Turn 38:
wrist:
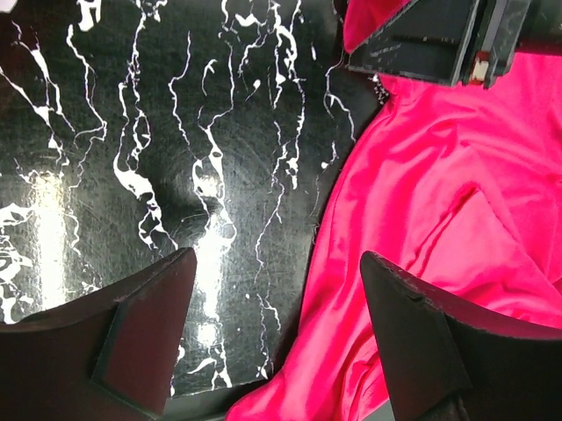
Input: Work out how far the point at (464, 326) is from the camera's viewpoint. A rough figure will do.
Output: Looking through the camera, the point at (464, 326) is about 7 cm away.
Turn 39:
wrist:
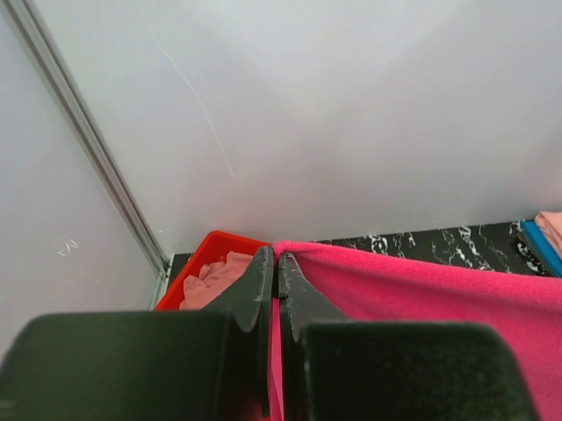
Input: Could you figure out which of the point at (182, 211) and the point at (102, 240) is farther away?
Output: Of the point at (182, 211) and the point at (102, 240), the more remote from the camera is the point at (182, 211).
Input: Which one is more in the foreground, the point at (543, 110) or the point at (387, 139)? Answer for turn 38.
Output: Between the point at (543, 110) and the point at (387, 139), the one that comes first in depth is the point at (387, 139).
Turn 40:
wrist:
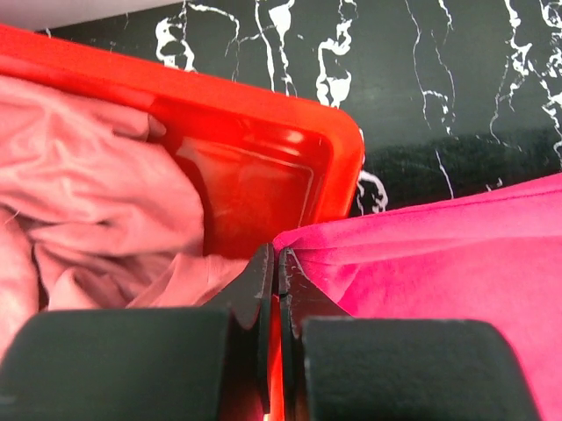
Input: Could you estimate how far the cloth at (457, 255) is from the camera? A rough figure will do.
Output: From the lens, the cloth at (457, 255) is about 20 cm away.
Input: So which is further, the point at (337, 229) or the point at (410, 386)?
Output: When the point at (337, 229) and the point at (410, 386) are compared by camera distance, the farther is the point at (337, 229).
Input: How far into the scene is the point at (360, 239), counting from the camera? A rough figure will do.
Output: Looking through the camera, the point at (360, 239) is about 15 cm away.
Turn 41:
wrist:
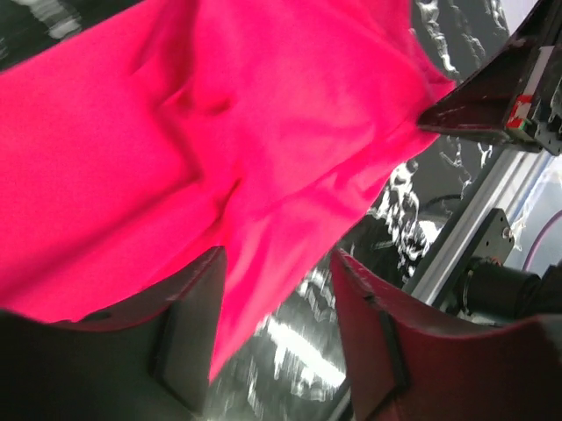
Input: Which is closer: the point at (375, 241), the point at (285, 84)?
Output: The point at (375, 241) and the point at (285, 84) differ in depth, and the closer of them is the point at (285, 84).
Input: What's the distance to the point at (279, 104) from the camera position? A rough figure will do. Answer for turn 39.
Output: The camera is separated from the point at (279, 104) by 60 cm.
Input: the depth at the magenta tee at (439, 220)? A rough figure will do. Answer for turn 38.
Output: From the lens, the magenta tee at (439, 220) is about 37 cm away.
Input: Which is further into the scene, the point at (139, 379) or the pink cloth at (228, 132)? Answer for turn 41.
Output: Comparing the point at (139, 379) with the pink cloth at (228, 132), the object at greater depth is the pink cloth at (228, 132).
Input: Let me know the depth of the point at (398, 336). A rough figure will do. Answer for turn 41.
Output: The point at (398, 336) lies at roughly 6 cm from the camera.
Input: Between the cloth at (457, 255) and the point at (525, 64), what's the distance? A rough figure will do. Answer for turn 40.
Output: The estimated distance from the point at (525, 64) to the cloth at (457, 255) is 13 cm.
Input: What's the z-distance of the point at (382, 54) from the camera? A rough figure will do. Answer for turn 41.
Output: The camera is separated from the point at (382, 54) by 26 cm.
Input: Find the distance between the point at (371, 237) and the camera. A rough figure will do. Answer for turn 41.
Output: The depth of the point at (371, 237) is 31 cm.
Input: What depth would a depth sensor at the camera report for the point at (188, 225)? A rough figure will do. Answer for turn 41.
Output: In camera coordinates, the point at (188, 225) has a depth of 21 cm.
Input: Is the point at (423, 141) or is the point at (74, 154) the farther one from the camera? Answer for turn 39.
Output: From the camera's viewpoint, the farther of the point at (423, 141) and the point at (74, 154) is the point at (423, 141).
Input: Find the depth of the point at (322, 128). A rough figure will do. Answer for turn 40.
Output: In camera coordinates, the point at (322, 128) has a depth of 15 cm.
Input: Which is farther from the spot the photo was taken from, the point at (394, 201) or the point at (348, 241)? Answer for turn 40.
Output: From the camera's viewpoint, the farther of the point at (394, 201) and the point at (348, 241) is the point at (394, 201).
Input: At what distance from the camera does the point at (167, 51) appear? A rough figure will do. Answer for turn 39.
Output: The point at (167, 51) appears at a camera distance of 53 cm.
